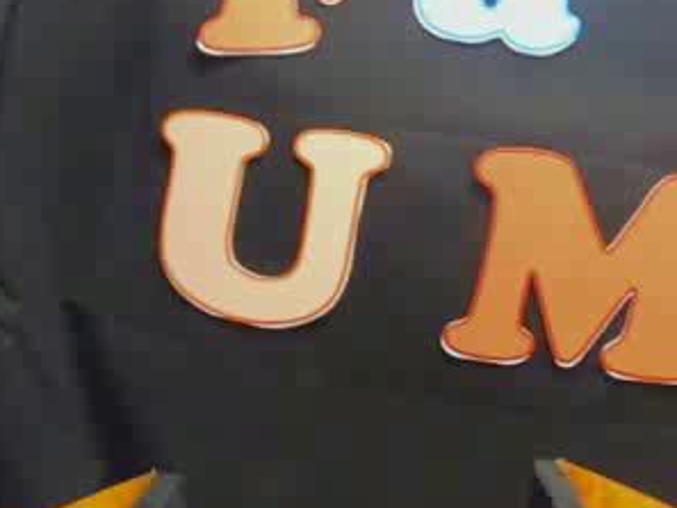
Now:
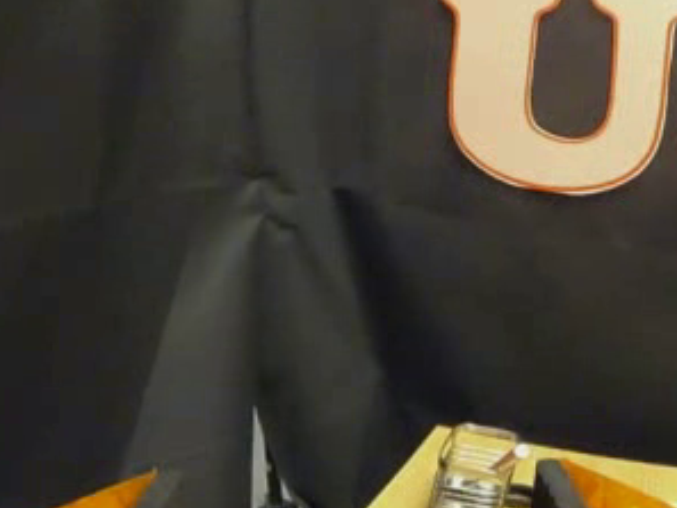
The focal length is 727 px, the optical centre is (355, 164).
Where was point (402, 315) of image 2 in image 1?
[108, 421]
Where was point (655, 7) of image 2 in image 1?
[350, 161]
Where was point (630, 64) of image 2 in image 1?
[323, 212]
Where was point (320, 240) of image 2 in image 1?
[39, 344]
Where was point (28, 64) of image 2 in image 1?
out of view
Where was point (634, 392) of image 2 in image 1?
out of view
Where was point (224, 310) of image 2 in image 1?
out of view
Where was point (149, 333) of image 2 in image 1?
out of view
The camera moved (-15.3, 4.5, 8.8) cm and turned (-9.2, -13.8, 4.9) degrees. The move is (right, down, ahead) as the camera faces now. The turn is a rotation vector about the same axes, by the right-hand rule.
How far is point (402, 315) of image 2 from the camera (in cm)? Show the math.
In image 1: (108, 421)
Lens distortion: too large to triangulate
Depth ≈ 101.2 cm
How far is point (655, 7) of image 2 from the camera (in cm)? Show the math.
In image 1: (350, 161)
Lens distortion: too large to triangulate
Depth ≈ 82.4 cm
